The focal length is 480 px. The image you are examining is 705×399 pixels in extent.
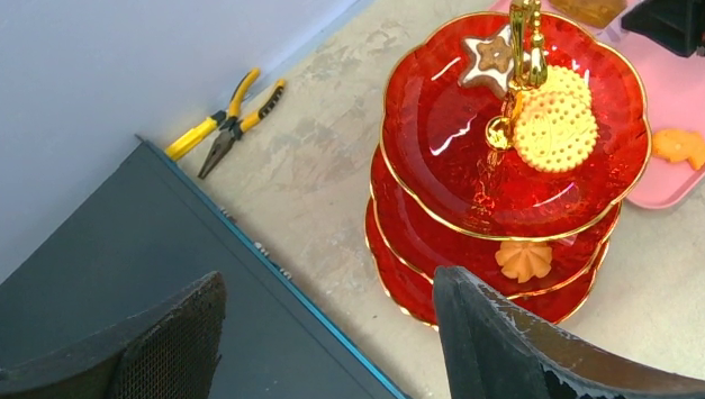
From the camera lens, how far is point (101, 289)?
21.36 inches

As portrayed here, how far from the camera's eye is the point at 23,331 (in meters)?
0.545

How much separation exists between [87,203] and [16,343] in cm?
17.1

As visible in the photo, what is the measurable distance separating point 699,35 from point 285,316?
0.445 metres

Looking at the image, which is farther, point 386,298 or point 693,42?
point 386,298

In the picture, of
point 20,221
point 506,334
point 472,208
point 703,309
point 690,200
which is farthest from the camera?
point 20,221

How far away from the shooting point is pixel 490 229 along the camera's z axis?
0.874 ft

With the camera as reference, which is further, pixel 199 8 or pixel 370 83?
pixel 370 83

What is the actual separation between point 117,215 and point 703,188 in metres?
0.640

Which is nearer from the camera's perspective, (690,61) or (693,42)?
(693,42)

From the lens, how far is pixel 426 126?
0.991 ft

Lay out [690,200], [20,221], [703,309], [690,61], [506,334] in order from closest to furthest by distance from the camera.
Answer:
[506,334]
[703,309]
[690,200]
[690,61]
[20,221]

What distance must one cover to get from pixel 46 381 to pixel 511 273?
34.7 centimetres

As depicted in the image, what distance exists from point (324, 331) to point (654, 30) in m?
0.412

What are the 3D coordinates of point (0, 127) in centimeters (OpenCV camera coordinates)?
(-36.2, -7.4, 49.9)

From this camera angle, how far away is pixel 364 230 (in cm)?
54.2

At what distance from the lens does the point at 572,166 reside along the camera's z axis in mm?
289

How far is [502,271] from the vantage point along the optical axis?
37.3 centimetres

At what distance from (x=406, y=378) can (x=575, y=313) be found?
178mm

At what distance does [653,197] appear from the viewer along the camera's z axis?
1.585 ft

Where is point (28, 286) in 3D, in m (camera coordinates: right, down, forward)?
(-0.377, 0.101, 0.566)

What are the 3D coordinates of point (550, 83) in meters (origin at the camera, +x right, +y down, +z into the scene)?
(0.125, -0.073, 0.302)

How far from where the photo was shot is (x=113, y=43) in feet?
1.680
